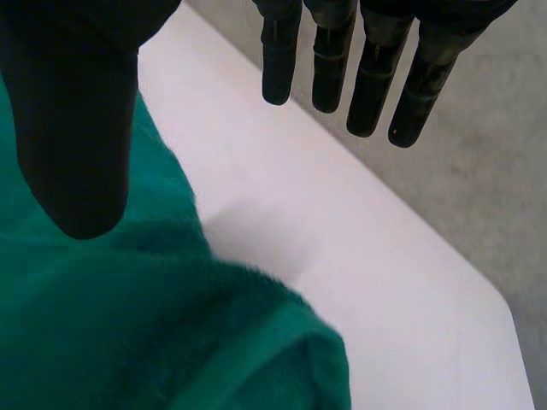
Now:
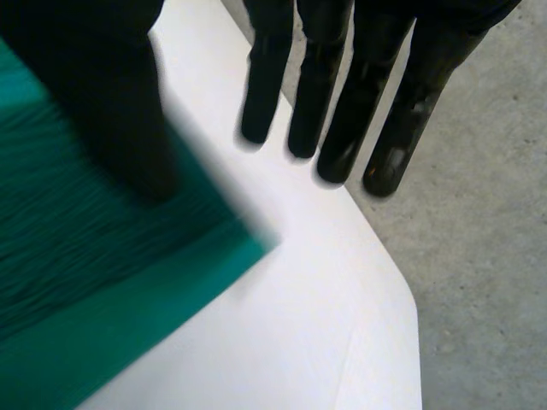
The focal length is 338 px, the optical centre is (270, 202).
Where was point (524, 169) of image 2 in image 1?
out of view
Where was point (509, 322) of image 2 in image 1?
out of view
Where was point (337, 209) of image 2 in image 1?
[421, 242]
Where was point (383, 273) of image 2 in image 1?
[472, 286]
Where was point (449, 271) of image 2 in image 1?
[533, 274]
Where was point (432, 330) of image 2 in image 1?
[531, 327]
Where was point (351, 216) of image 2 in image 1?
[434, 244]
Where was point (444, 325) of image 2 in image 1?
[542, 322]
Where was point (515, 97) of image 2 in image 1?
out of view
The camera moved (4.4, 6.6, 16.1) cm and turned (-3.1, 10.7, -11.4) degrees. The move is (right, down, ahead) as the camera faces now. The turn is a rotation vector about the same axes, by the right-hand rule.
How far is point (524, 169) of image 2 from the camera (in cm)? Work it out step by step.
Same point in image 1: out of view, so can't triangulate
Estimated depth ~ 44.1 cm
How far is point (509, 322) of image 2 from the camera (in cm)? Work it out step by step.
Same point in image 1: out of view, so can't triangulate
Estimated depth ~ 50.3 cm
